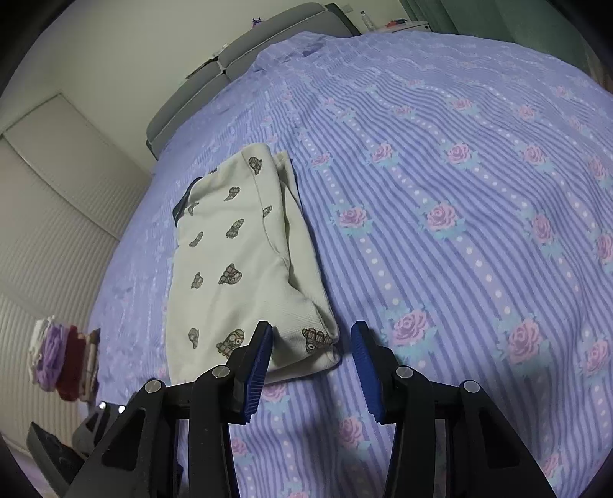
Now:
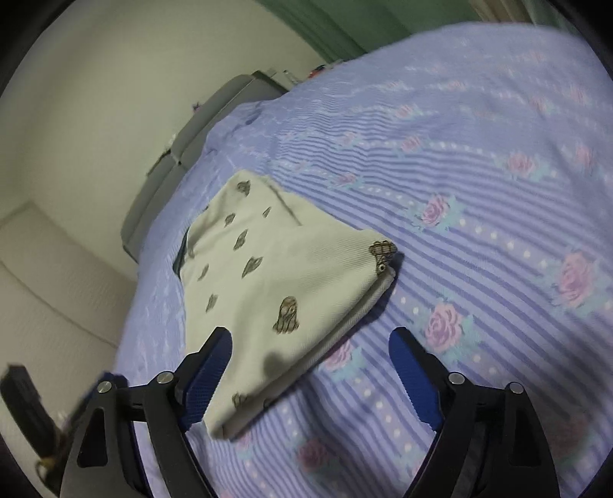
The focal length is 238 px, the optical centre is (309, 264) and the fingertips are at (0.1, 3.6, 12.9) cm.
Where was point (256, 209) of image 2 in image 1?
[258, 199]
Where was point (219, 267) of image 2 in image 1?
[210, 246]
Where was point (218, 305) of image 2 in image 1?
[200, 291]
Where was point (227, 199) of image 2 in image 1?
[236, 170]
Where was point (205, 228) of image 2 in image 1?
[209, 191]
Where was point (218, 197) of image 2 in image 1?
[228, 164]
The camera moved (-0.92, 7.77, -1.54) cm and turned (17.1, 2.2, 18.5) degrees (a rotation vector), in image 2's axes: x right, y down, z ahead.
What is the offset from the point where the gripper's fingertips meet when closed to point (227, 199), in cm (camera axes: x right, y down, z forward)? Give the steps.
Same point in image 1: (236, 170)
Lens distortion: small
With the camera's turn undone = (236, 170) rotated by (-17.1, -2.2, -18.5) degrees = (216, 271)
Parallax in y = 271 - 199 = 72 px
Pixels from centre = 271 - 264 = 7 px
Depth = (focal length * move down - pixels from centre * move ahead) / parallax = (238 * 7.77 - 7 * (-1.54)) / 72 = (1849.26 - (-10.78)) / 72 = 1860.04 / 72 = 25.8 cm
Right of the camera: about -9.6 cm
Down from the camera: about -7.5 cm
From the fingertips = (right, down, depth) - fingertips = (-9.6, -7.5, 25.8) - (0.1, 3.6, 12.9) = (-9.7, -11.1, 12.9) cm
Would closing now pinch that exact spot? no
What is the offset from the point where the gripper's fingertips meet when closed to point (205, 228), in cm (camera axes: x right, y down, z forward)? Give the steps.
Same point in image 1: (209, 191)
Lens distortion: large, but it mostly cancels out here
With the camera's turn undone = (209, 191) rotated by (-17.1, -2.2, -18.5) degrees = (194, 299)
Parallax in y = 299 - 228 = 71 px
Pixels from centre = 299 - 264 = 35 px
Depth = (focal length * move down - pixels from centre * move ahead) / parallax = (238 * 7.77 - 35 * (-1.54)) / 71 = (1849.26 - (-53.9)) / 71 = 1903.16 / 71 = 26.8 cm
Right of the camera: about -12.7 cm
Down from the camera: about -4.3 cm
From the fingertips = (right, down, depth) - fingertips = (-12.7, -4.3, 26.8) - (0.1, 3.6, 12.9) = (-12.8, -7.9, 13.9) cm
Would closing now pinch that exact spot? no
